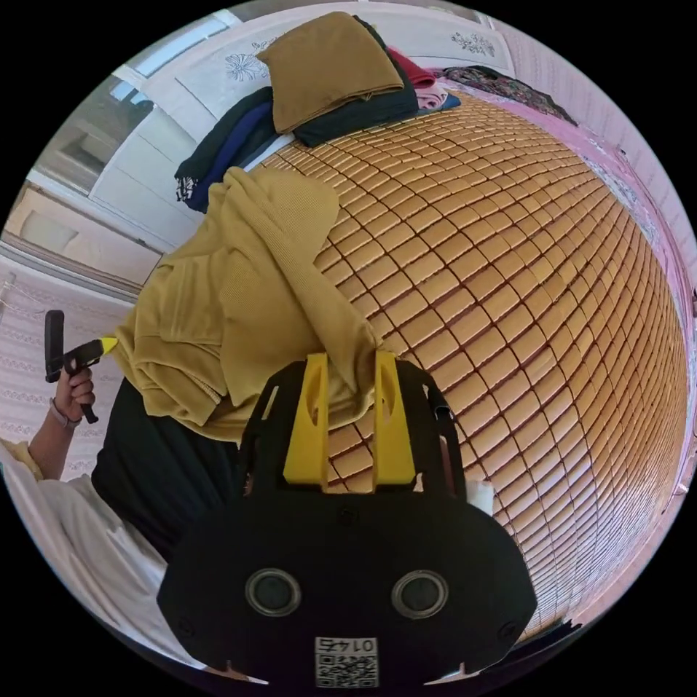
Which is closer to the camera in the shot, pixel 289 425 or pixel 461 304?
pixel 289 425

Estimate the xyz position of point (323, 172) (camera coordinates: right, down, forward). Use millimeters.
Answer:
(-33, -228, 208)

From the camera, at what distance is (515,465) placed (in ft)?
0.346

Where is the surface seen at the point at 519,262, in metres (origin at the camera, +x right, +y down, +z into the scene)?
(0.146, -0.075, 0.129)

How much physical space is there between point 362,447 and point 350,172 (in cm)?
29.0

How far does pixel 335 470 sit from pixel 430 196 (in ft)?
0.863

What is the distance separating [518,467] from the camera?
0.104 meters

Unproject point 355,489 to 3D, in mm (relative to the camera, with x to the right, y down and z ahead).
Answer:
(5, 107, 134)

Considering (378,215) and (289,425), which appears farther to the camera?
(378,215)

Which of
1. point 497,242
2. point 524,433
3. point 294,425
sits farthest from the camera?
point 497,242

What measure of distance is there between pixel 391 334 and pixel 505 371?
0.089 meters

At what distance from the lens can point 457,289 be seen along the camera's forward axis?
0.460ft

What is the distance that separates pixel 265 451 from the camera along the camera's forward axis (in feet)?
0.208

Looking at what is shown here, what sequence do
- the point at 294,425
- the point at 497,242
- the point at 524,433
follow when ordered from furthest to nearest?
the point at 497,242 > the point at 524,433 > the point at 294,425

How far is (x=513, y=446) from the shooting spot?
109 mm

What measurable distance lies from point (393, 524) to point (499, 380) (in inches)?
5.05

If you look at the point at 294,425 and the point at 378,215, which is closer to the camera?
the point at 294,425

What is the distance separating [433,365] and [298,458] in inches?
4.34

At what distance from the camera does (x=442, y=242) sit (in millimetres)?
150

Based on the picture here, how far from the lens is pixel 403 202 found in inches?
6.57

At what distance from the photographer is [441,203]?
0.515ft

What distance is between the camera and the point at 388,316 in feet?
0.498

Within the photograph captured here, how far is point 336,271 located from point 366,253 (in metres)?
0.031
